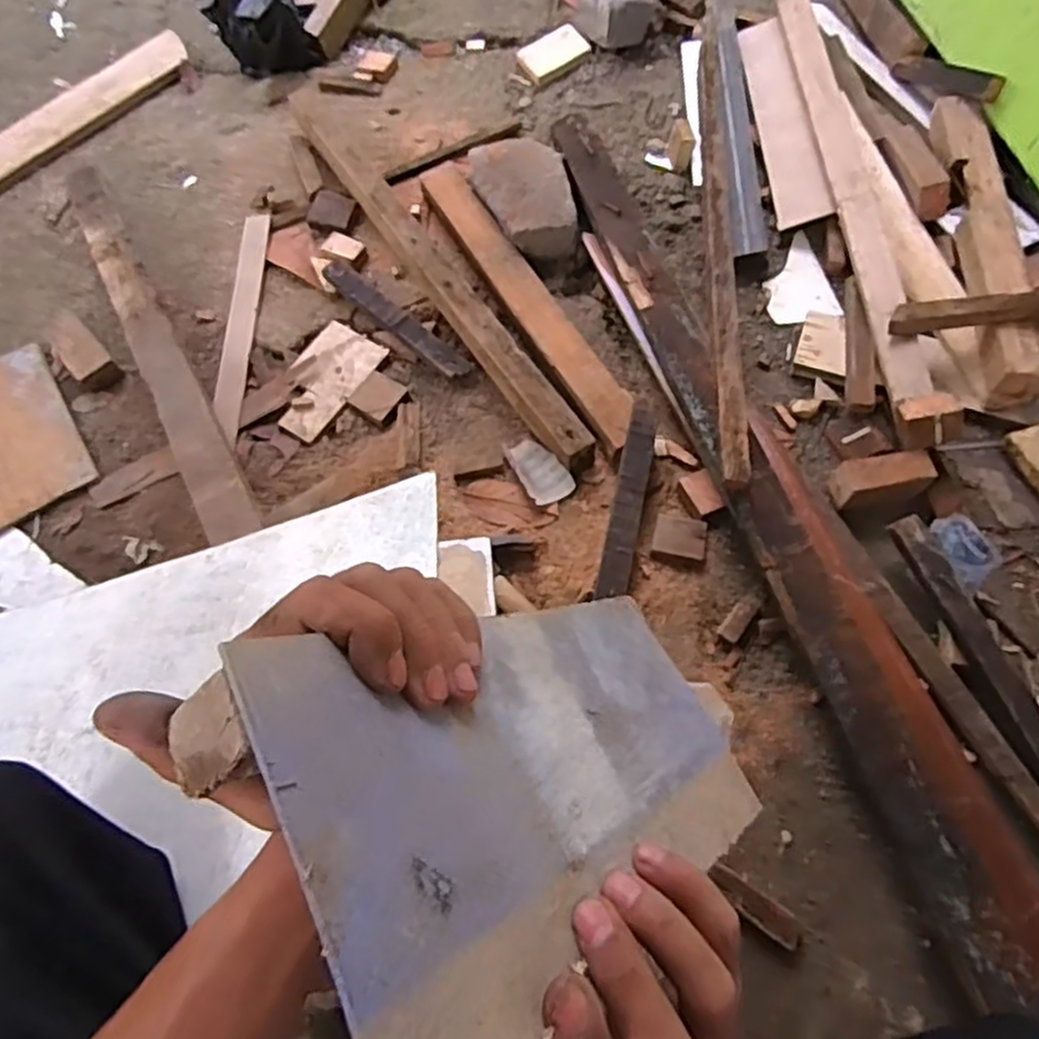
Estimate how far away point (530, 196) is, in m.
1.040
